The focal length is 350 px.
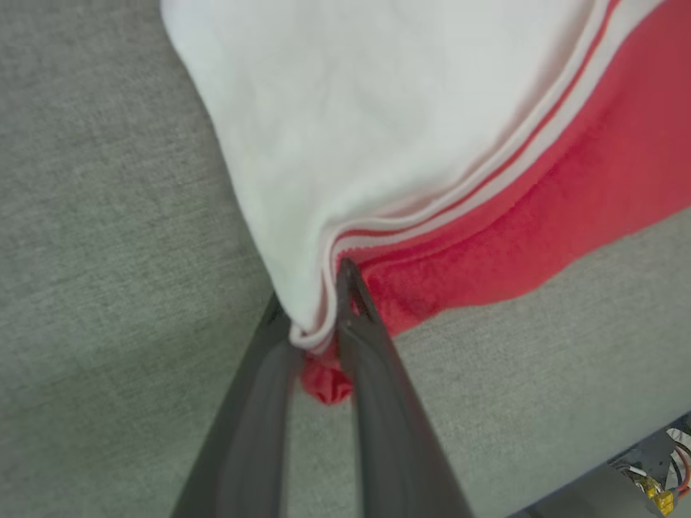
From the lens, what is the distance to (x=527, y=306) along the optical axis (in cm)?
12.5

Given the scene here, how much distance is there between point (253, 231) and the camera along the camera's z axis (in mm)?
87

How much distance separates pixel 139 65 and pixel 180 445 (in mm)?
103

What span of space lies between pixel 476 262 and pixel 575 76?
0.06 meters

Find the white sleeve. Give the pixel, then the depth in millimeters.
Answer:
(365, 122), 88 millimeters

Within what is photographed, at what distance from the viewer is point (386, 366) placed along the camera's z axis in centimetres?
7.1

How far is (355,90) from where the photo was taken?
8.6 centimetres

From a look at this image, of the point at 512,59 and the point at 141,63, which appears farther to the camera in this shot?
the point at 512,59

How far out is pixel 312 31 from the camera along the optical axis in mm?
80

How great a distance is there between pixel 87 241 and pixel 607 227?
0.493 ft

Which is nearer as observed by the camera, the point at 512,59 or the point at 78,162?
the point at 78,162

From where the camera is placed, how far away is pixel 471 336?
121 mm

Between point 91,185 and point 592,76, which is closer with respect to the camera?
point 91,185

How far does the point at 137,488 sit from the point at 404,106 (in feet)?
0.44

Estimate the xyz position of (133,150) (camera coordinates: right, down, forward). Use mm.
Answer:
(-50, -26, 76)

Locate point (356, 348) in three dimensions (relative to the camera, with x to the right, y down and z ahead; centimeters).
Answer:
(0.2, 1.9, 7.5)

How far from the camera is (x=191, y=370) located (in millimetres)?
94

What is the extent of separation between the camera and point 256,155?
0.08 metres
